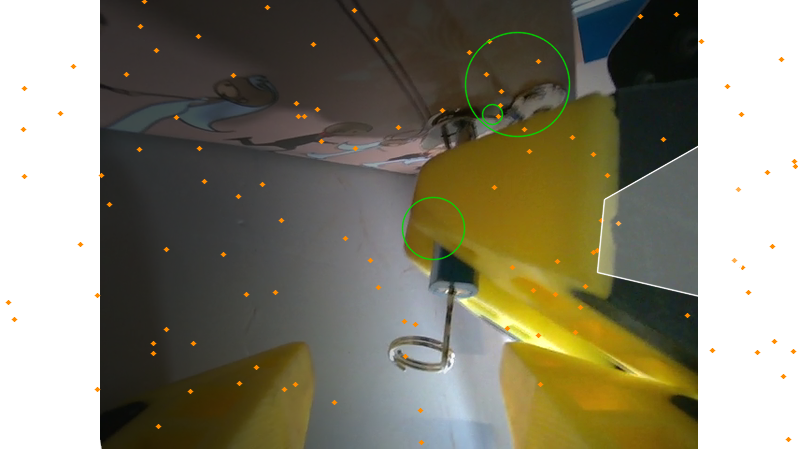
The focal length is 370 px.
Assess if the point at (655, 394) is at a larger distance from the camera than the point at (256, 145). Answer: no
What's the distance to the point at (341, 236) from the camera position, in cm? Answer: 14.5 cm
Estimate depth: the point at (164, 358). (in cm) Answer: 8.0 cm
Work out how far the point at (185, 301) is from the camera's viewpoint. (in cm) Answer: 8.6 cm
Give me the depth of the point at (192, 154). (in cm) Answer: 9.3 cm
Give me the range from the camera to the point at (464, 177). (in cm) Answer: 7.5 cm
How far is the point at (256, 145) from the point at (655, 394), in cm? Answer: 11.1 cm
